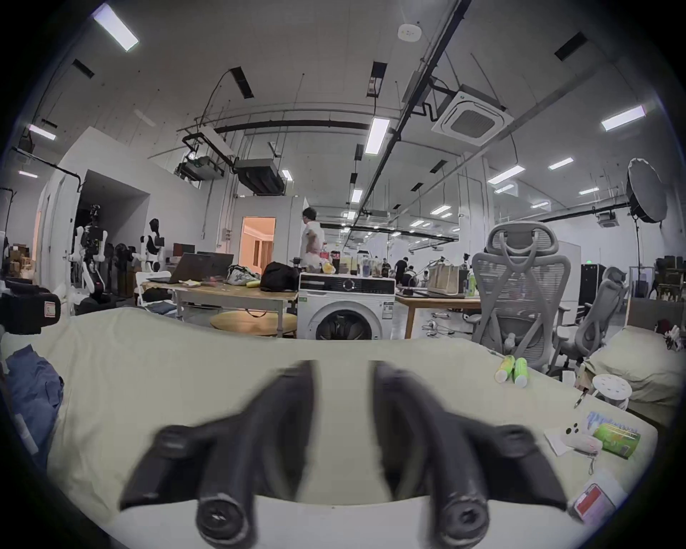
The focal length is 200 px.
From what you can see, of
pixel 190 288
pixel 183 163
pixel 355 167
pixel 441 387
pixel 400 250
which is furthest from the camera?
pixel 400 250

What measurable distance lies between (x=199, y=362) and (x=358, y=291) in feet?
2.951

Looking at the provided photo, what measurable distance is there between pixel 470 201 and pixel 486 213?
0.689 meters

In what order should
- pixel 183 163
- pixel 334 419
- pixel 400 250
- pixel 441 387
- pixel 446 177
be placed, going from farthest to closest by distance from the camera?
1. pixel 400 250
2. pixel 446 177
3. pixel 183 163
4. pixel 441 387
5. pixel 334 419

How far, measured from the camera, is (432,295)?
1266 mm

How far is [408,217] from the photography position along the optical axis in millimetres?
8148

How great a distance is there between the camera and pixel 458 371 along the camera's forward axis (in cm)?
55.0

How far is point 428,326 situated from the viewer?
3073mm

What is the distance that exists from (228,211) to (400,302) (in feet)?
20.368

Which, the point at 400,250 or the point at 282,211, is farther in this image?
the point at 400,250

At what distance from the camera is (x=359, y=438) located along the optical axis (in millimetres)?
291

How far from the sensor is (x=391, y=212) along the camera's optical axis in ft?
27.826

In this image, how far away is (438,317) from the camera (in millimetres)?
3941

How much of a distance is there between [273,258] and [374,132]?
4.451 metres

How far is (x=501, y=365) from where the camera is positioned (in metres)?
0.493

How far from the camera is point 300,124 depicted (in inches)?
128.64

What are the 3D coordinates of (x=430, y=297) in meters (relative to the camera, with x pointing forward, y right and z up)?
(1.241, 0.571, -0.152)

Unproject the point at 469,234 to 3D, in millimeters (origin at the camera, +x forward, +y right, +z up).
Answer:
(5582, 4012, 1281)

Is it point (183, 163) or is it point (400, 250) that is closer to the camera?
point (183, 163)

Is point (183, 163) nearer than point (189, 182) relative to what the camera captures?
Yes

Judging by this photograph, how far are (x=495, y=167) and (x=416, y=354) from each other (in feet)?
26.826

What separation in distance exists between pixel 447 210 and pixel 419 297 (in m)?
7.257

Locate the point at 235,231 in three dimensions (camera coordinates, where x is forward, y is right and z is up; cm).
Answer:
(573.7, -337.8, 137.0)
